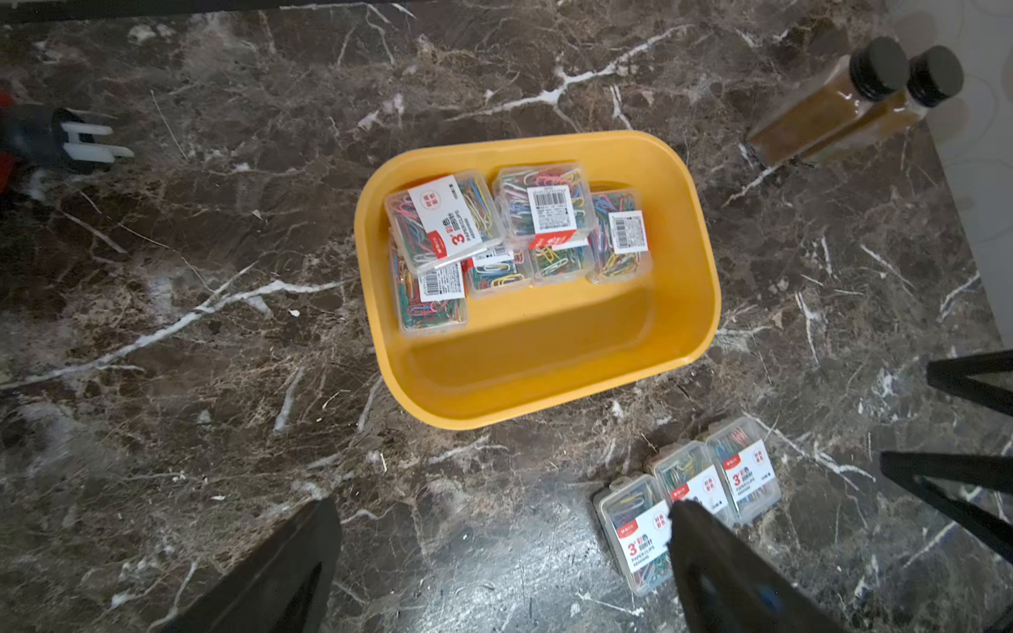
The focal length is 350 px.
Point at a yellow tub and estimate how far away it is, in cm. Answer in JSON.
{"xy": [554, 344], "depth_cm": 29.1}
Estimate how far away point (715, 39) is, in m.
0.377
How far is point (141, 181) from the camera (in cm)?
23.9
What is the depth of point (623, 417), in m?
0.304
